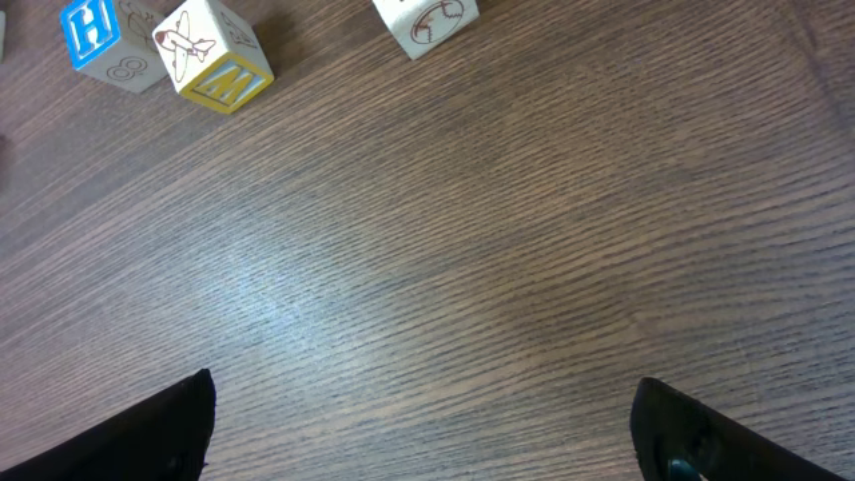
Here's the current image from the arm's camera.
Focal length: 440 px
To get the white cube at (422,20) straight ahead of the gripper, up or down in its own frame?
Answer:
up
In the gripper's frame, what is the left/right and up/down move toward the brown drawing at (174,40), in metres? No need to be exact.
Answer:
0.10 m to the left, then 0.07 m up
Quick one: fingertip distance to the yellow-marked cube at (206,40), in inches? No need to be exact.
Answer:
roughly 6 in
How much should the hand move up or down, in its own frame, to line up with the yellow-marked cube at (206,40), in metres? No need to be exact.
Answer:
0.07 m up
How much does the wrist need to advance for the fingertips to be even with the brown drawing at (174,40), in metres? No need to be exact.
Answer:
roughly 0.12 m
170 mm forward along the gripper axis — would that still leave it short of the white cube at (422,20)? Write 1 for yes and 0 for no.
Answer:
0
